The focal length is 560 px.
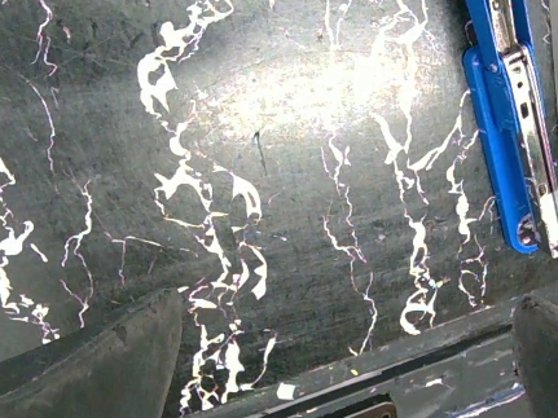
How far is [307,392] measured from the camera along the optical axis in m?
0.385

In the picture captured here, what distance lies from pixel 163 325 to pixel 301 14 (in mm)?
190

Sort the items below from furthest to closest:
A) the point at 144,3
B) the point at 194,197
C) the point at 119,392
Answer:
the point at 194,197, the point at 144,3, the point at 119,392

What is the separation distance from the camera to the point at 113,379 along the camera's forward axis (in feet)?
0.369

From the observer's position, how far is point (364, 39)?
0.292 metres

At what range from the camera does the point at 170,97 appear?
0.919 ft

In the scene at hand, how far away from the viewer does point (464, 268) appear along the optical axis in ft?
1.219

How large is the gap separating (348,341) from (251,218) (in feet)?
0.383

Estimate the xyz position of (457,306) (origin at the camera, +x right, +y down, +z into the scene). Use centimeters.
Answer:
(12.8, 6.9, 38.5)

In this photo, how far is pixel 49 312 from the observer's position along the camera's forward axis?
308 mm

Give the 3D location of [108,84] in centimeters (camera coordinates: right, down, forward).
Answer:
(-7.7, -5.6, 27.1)

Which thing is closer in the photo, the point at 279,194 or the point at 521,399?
the point at 279,194

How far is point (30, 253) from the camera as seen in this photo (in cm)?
29.3

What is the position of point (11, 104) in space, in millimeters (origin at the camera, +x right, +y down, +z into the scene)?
(-116, -46, 264)

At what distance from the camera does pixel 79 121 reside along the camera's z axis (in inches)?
10.80

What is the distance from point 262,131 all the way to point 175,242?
7.6 centimetres

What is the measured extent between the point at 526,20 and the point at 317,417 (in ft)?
0.962

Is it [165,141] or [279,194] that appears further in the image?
[279,194]

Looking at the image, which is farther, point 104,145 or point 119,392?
point 104,145

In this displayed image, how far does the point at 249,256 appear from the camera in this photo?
1.066ft

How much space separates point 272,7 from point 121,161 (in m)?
0.104

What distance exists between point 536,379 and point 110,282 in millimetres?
239

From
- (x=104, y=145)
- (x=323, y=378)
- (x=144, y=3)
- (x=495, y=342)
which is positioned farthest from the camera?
(x=495, y=342)
